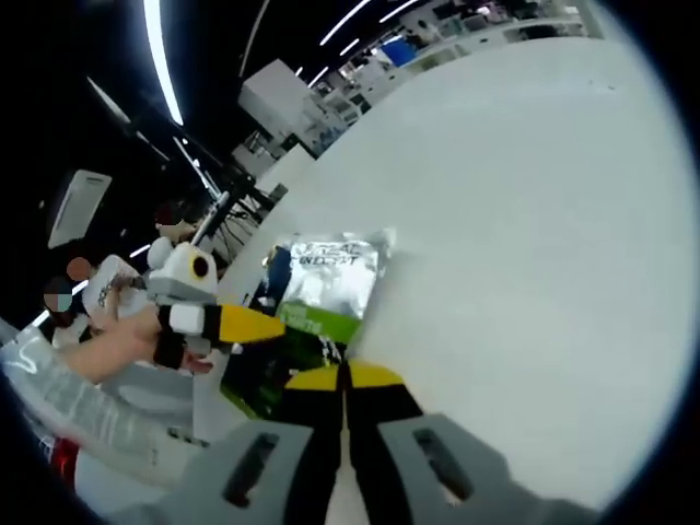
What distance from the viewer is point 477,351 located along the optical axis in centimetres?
8.0

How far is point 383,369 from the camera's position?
0.321 feet

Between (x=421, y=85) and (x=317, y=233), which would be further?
(x=421, y=85)

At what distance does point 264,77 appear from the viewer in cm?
324.9

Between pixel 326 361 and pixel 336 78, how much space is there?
5.838 meters

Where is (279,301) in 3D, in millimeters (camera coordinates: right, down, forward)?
(-50, 29, 162)

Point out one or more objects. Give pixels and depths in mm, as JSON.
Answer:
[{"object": "sachet", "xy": [319, 287], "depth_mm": 151}, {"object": "tabletop", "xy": [525, 219], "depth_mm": 95}]

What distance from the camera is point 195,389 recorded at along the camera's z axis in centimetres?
26.0

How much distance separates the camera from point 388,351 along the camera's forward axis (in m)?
0.111

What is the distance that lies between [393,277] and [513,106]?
229mm

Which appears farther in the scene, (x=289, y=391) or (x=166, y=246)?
(x=166, y=246)

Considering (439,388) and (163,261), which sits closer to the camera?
(439,388)

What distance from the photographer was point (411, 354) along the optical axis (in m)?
0.101

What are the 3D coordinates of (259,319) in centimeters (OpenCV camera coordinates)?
(-5.5, 3.7, 13.5)

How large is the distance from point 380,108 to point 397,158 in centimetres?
45.7

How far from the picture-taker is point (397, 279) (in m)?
0.139

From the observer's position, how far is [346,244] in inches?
6.30

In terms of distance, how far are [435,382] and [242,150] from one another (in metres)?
5.689
